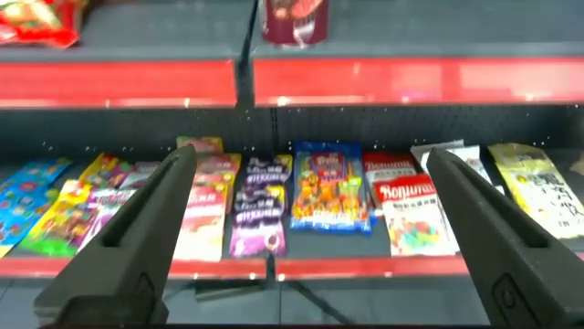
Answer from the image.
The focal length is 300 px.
Work out how far pixel <285, 34> is from the camera's viewpoint. Answer: Approximately 266 mm
Where along the depth axis is pixel <213, 217>, counting from the camera? Answer: Approximately 591 mm
Which is further off, pixel <556, 166> or pixel <562, 223>? Answer: Pixel <556, 166>
Distance of pixel <562, 156> from camera < 2000 mm? (Y/N) Answer: Y
Distance of pixel <379, 145> from the lens? Answer: Approximately 736 mm
What distance separates pixel <510, 186> from the camera? Answer: Approximately 650 mm
